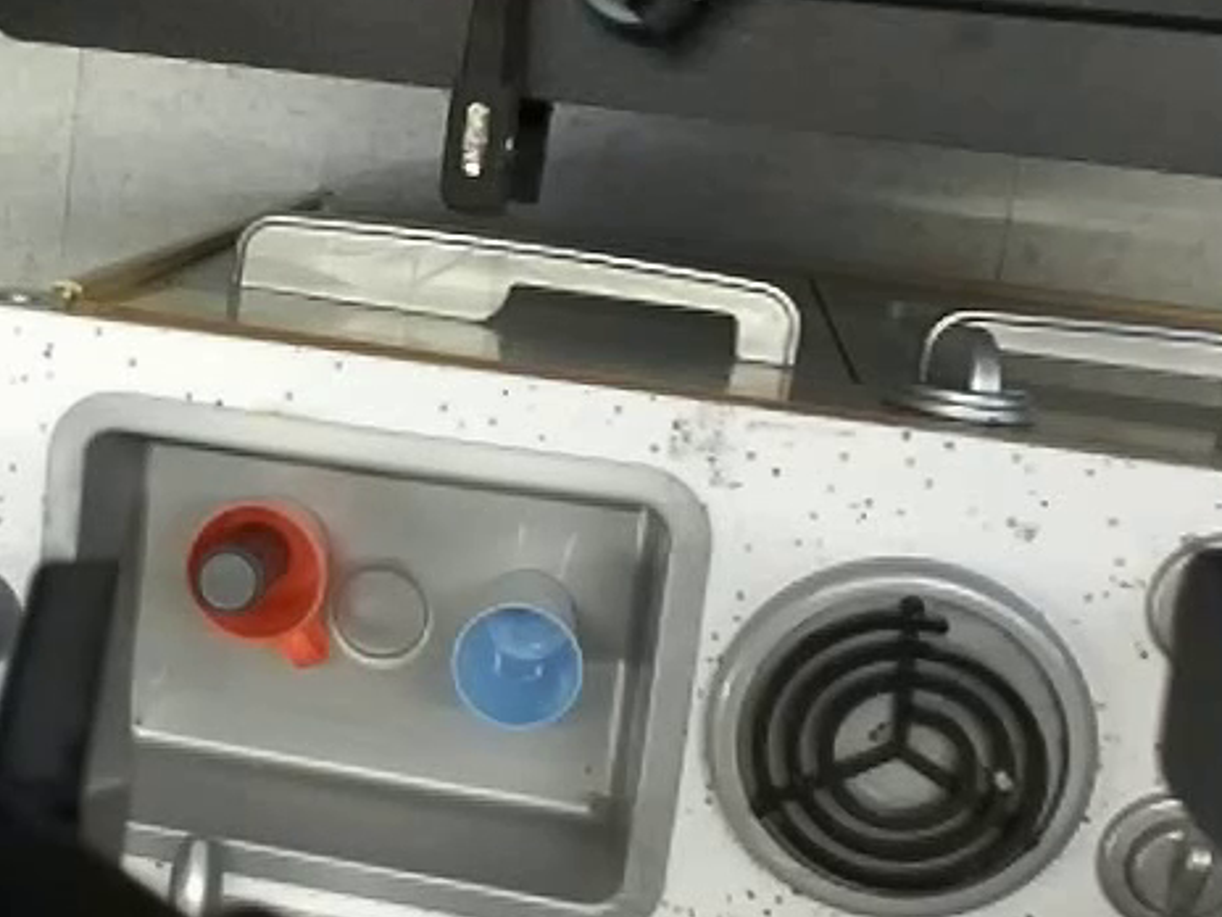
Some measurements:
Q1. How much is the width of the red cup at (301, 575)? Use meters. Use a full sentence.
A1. The breadth of the red cup at (301, 575) is about 0.056 m.

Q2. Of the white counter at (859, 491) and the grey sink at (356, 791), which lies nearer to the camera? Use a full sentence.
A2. Of the grey sink at (356, 791) and the white counter at (859, 491), the one nearer the lens is the white counter.

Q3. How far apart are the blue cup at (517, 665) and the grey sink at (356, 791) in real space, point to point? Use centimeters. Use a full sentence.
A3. The distance of the blue cup at (517, 665) from the grey sink at (356, 791) is about 12.2 cm.

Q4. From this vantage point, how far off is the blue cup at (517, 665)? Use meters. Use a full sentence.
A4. Seen from the camera, the blue cup at (517, 665) lies at a depth of 0.710 m.

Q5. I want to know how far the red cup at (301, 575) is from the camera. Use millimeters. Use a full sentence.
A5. The z-distance from the camera to the red cup at (301, 575) is 747 mm.

